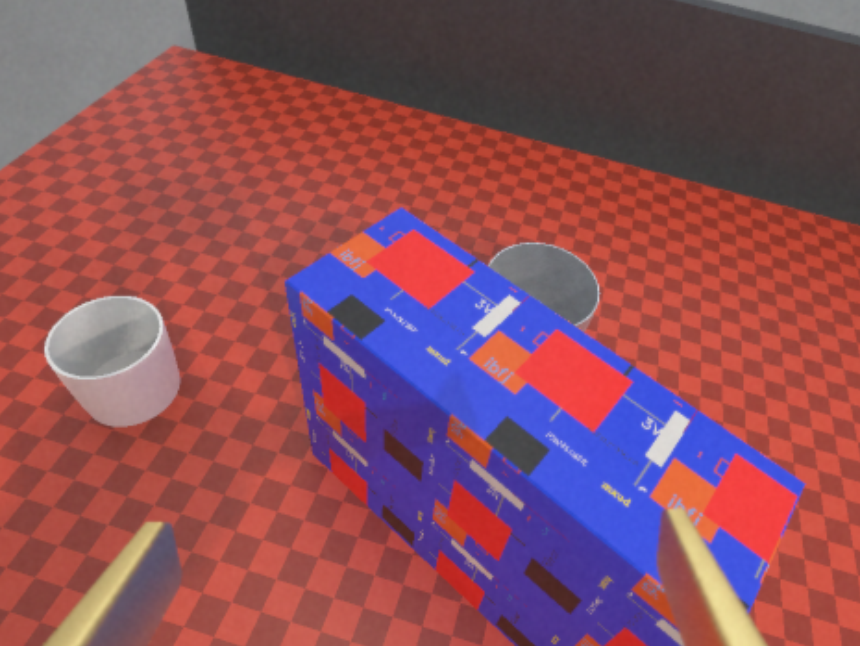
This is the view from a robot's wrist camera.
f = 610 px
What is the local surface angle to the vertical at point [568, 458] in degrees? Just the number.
90
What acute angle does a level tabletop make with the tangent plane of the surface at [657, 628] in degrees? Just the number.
90
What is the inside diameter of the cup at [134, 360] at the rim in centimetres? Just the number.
5.1
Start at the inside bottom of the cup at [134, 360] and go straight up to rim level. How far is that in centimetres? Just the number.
4.7
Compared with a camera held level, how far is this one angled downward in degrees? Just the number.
52
